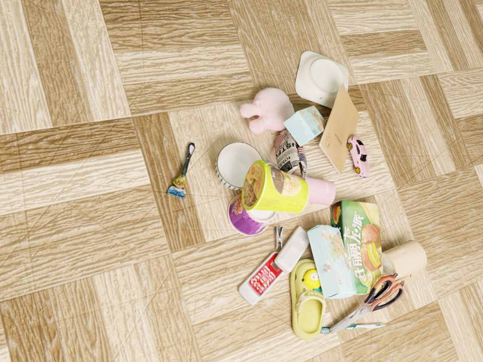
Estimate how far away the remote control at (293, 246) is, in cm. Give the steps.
Opposite edges: (306, 231), (280, 269)
Actual size across the line of sight ~ 11.2 cm
Size in the image = sqrt((306 - 280)**2 + (269 - 231)**2) = 46 px
Focal length ~ 460 px
Distance from the camera = focal length * actual size / size in the image = 460 * 11.2 / 46 = 112.0 cm
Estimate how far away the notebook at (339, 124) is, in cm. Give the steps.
Opposite edges: (343, 85), (339, 173)
Actual size across the line of sight ~ 24.3 cm
Size in the image = sqrt((343 - 339)**2 + (173 - 85)**2) = 88 px
Distance from the camera = focal length * actual size / size in the image = 460 * 24.3 / 88 = 127.0 cm
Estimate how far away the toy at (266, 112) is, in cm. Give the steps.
Opposite edges: (248, 124), (289, 98)
Actual size across the line of sight ~ 12.7 cm
Size in the image = sqrt((289 - 248)**2 + (124 - 98)**2) = 49 px
Distance from the camera = focal length * actual size / size in the image = 460 * 12.7 / 49 = 119.2 cm
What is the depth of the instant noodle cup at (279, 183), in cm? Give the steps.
Opposite edges: (241, 189), (308, 189)
Actual size across the line of sight ~ 14.8 cm
Size in the image = 308 - 241 = 67 px
Distance from the camera = focal length * actual size / size in the image = 460 * 14.8 / 67 = 101.6 cm
